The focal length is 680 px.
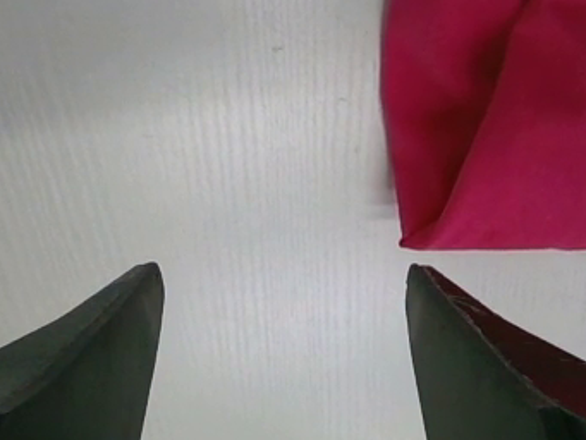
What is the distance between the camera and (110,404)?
10.8 centimetres

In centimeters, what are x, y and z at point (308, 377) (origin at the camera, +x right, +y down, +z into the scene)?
(0.8, 8.3, 36.0)

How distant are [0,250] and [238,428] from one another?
162 mm

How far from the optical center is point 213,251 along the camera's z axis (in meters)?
0.304

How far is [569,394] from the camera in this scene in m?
0.079

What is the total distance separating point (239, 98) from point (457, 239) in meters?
0.108

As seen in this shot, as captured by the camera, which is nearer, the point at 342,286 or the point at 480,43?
the point at 480,43

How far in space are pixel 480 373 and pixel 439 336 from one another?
0.081ft

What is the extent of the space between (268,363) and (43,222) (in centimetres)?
13.6

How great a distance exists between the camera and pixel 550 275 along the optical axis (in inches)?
14.28

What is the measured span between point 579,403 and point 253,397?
298 mm

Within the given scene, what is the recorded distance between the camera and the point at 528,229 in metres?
0.283

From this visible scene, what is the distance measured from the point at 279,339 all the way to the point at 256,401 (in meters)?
0.043

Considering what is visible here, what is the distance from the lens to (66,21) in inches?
9.37

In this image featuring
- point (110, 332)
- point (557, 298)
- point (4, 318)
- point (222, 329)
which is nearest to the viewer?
point (110, 332)

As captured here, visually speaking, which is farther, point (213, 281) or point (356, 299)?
point (356, 299)

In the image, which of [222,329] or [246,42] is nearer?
[246,42]

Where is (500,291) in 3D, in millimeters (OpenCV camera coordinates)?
(110, 38, 360)

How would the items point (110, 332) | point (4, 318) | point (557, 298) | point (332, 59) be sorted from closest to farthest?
1. point (110, 332)
2. point (332, 59)
3. point (4, 318)
4. point (557, 298)

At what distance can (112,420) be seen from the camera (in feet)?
0.358

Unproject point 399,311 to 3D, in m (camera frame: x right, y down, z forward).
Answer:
(0.055, 0.047, 0.350)

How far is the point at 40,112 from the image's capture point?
25.3cm

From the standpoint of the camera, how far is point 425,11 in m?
0.249
